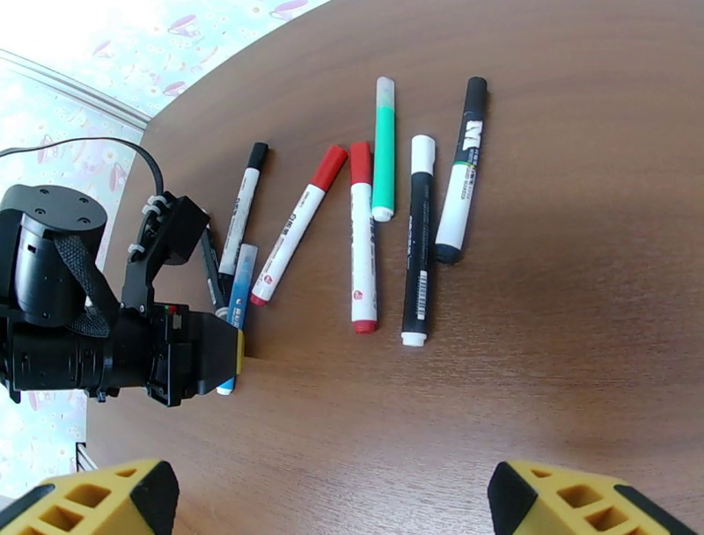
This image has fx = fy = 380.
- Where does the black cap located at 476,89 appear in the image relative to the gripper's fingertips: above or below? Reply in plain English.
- In the image, the black cap located at 476,89 is above the gripper's fingertips.
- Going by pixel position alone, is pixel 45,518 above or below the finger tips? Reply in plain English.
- Pixel 45,518 appears below the finger tips in the picture.
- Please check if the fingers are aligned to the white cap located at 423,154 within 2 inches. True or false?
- False.
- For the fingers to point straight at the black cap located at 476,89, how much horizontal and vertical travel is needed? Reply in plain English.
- Adjust 4 inches to the right and 5 inches up.
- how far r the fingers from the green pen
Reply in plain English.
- I estimate 9 inches.
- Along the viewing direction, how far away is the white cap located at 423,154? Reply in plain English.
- It's 9 inches away.
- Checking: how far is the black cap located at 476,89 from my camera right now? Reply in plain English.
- The black cap located at 476,89 sits about 9 inches away.
